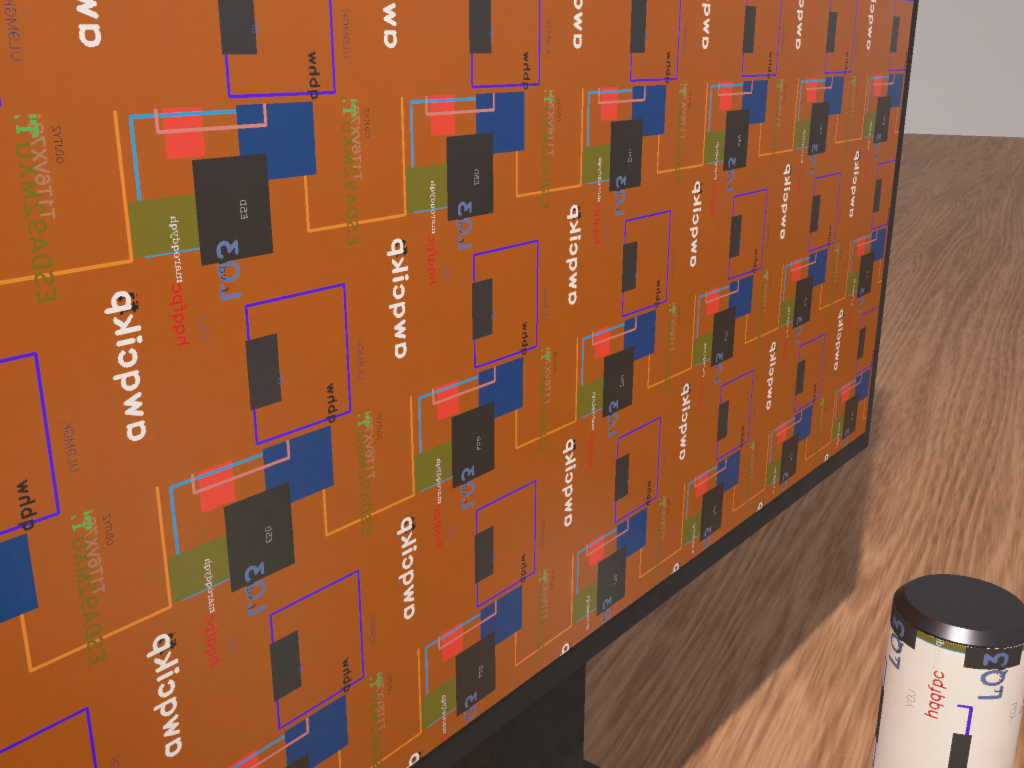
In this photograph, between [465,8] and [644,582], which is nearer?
[465,8]

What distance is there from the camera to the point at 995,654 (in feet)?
1.276

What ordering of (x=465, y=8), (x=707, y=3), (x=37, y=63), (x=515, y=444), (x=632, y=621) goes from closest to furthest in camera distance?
(x=37, y=63) < (x=465, y=8) < (x=515, y=444) < (x=707, y=3) < (x=632, y=621)

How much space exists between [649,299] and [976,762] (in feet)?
0.748

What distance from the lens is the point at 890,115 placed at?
1.612ft

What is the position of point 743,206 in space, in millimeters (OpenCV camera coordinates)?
(87, -67, 389)

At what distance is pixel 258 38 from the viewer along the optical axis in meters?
0.208

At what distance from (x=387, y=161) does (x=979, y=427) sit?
89.0 centimetres

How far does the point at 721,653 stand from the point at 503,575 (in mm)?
347

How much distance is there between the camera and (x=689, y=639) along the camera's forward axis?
2.076 ft

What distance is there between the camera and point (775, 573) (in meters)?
0.713

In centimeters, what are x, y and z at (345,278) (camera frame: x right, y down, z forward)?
(-3.8, -2.4, 23.9)

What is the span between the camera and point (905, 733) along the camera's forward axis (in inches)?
16.32

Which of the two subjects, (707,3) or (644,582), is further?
(644,582)

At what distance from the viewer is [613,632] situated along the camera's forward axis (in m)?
0.375

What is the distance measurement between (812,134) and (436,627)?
261 millimetres

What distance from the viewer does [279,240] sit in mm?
222

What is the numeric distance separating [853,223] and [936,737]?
22.6 centimetres

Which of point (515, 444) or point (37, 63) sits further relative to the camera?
point (515, 444)

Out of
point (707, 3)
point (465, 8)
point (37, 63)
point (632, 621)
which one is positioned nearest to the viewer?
point (37, 63)

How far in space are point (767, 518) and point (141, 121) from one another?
35.1 centimetres

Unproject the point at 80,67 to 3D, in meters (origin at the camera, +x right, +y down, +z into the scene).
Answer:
(-0.075, -0.055, 0.180)

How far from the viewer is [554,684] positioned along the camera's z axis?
349 mm
